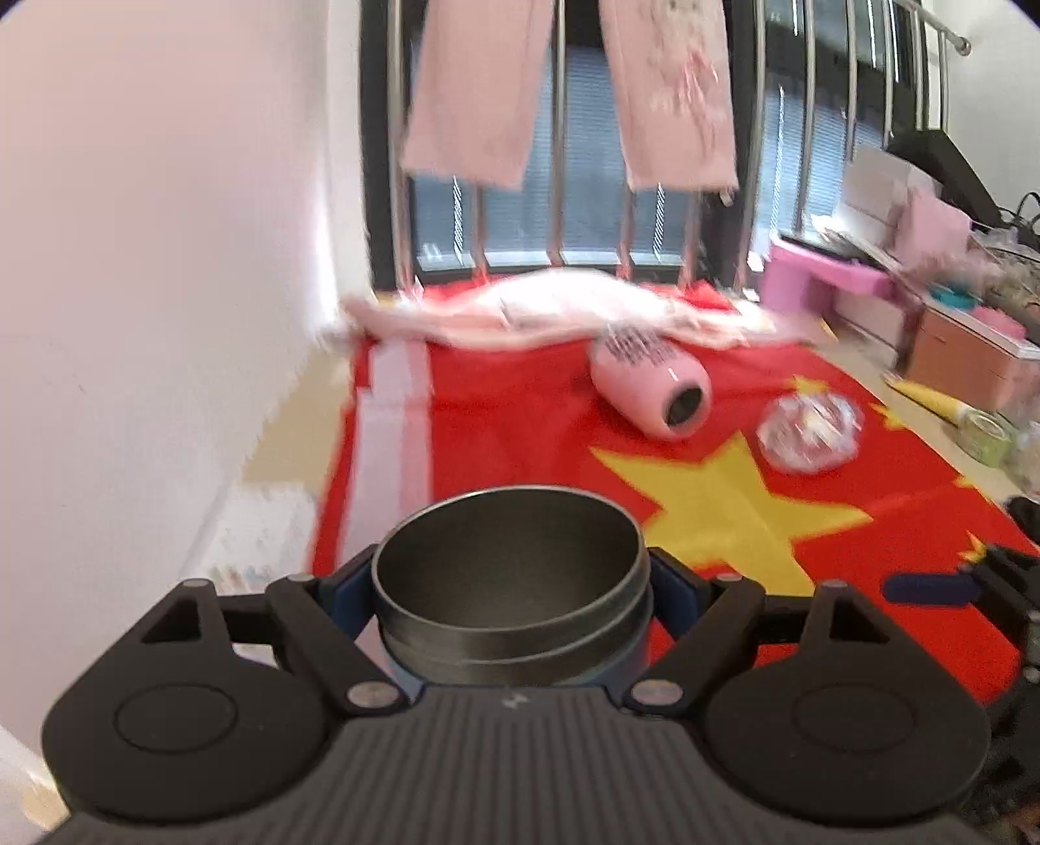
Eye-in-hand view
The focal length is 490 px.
Query: Which one's nearer, the red flag cloth located at (511, 418) or the pink cup located at (658, 385)?
Result: The nearer one is the pink cup.
Query: how wide is the pink cup located at (658, 385), more than 4 inches? True or false?
Result: false
Query: Now find how far the red flag cloth located at (511, 418) is from the pink cup located at (658, 385).
Result: Just about 5.5 inches.
